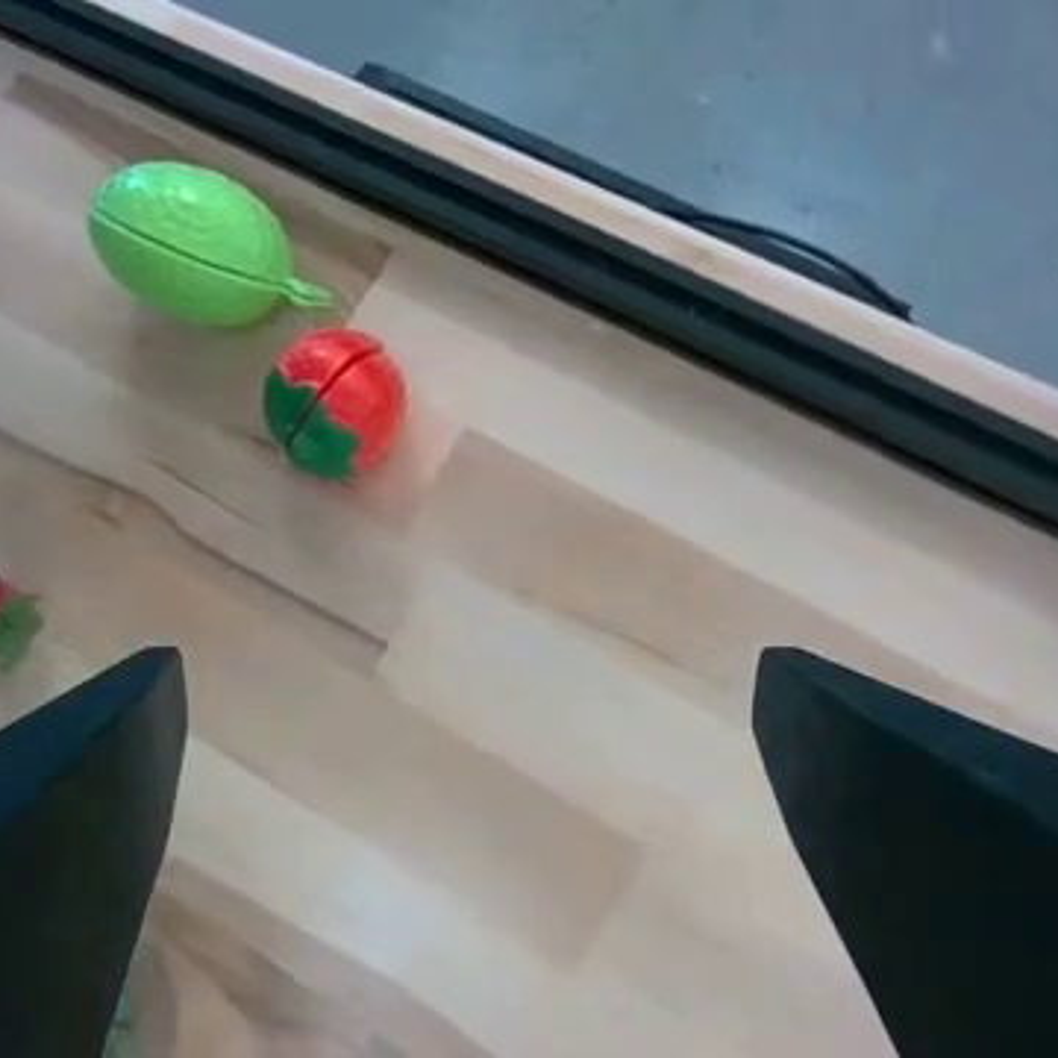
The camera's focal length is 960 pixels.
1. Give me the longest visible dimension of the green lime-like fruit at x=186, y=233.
about 3.1 inches
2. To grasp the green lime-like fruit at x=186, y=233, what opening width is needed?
about 1.8 inches
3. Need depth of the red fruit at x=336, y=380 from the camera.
about 11.2 inches
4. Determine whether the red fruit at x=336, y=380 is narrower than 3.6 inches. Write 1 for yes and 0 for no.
1
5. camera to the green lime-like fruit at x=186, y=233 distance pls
about 11.8 inches
